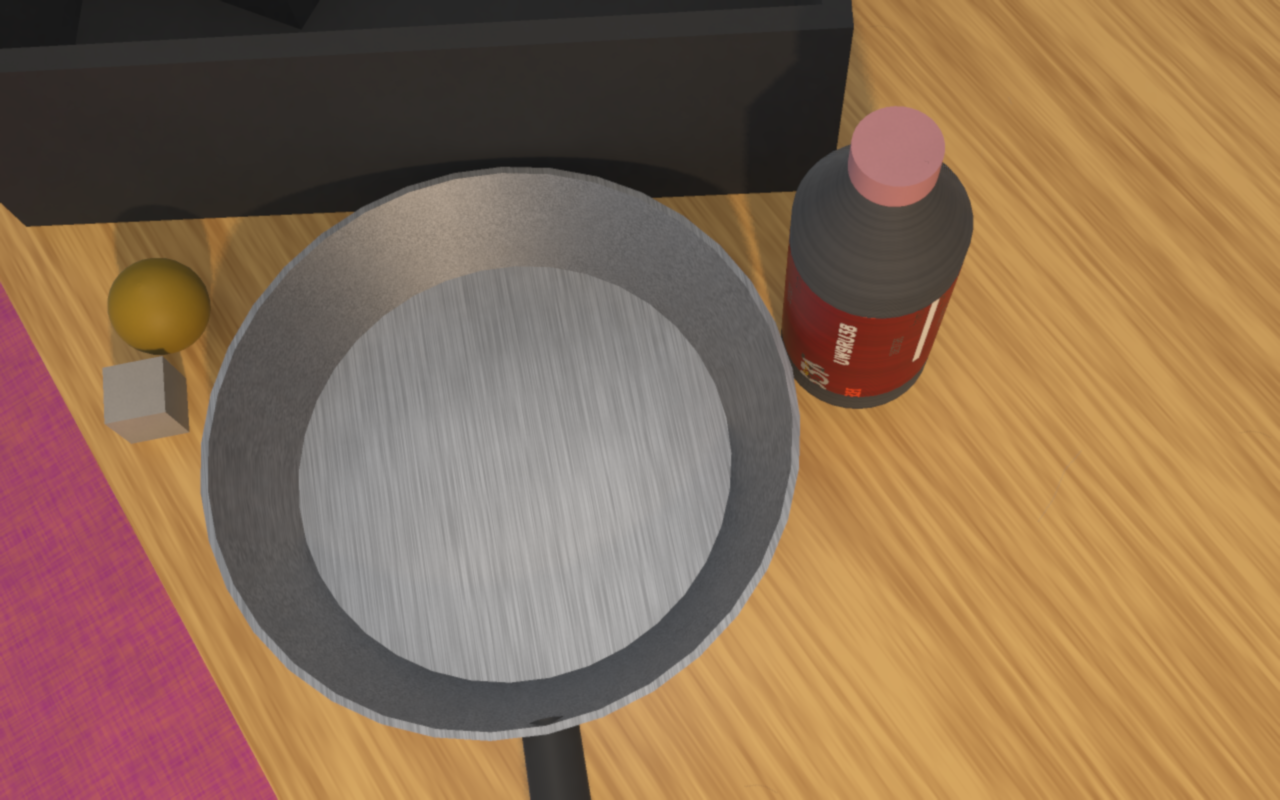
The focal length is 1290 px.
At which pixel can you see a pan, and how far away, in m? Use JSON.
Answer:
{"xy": [501, 458], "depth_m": 0.553}

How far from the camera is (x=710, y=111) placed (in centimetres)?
53.1

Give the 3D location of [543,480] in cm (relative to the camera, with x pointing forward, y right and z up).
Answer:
(54.8, -4.1, -3.4)

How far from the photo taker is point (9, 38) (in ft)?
1.92

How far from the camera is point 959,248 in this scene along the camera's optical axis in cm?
45.1

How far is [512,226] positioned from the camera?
57.1 centimetres

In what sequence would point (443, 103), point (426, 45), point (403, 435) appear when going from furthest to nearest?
point (403, 435) > point (443, 103) > point (426, 45)

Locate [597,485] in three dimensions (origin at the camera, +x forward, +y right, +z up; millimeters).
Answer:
(546, -18, -36)

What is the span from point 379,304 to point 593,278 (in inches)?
3.78

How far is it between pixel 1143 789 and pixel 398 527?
0.31m

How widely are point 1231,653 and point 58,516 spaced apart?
4.110ft

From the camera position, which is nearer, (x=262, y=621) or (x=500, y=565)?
(x=262, y=621)

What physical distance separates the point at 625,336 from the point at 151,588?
983 mm

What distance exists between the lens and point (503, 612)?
52.9 cm

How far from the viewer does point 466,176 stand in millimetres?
555

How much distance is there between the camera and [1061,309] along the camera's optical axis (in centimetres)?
56.4

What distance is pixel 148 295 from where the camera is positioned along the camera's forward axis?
0.55m

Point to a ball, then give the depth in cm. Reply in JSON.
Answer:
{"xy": [158, 306], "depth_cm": 55.0}

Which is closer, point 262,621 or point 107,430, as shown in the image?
point 262,621
